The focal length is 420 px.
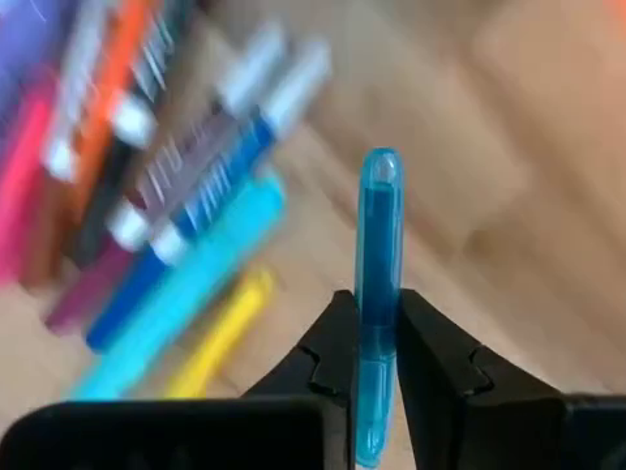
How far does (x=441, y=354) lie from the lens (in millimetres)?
70

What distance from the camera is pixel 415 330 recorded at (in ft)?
0.26

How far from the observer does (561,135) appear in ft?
0.45

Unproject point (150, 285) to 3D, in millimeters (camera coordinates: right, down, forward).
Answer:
(-60, 19, 161)

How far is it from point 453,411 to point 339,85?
11.6 cm

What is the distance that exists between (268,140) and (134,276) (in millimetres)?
71

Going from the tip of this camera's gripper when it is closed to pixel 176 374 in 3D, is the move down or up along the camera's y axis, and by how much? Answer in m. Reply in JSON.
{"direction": "down", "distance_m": 0.038}

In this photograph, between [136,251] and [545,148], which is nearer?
[545,148]

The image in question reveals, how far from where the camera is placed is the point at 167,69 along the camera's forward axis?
0.485 ft

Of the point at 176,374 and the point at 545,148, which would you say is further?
the point at 176,374

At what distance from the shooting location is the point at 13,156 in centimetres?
15.8

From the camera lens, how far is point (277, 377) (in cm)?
6.4

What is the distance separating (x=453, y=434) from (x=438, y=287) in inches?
3.84

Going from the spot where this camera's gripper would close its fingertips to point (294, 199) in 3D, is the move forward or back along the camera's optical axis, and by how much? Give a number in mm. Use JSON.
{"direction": "forward", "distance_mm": 49}

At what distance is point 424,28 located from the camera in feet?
0.46

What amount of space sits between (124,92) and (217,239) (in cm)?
5.9

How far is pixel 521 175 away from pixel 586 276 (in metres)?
0.04

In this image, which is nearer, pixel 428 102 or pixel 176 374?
pixel 428 102

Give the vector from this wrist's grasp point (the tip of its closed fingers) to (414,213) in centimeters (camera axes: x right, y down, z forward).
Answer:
(1.9, -2.6, 4.2)

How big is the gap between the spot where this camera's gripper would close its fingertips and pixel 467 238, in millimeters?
59

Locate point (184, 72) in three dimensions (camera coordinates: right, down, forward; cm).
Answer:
(-4.6, -5.8, 15.5)

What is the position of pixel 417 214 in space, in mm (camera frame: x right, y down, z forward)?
(38, -7, 151)

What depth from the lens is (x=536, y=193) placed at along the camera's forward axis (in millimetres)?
143

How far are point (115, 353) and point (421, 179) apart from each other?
0.432 feet

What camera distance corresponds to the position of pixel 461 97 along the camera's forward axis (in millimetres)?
141
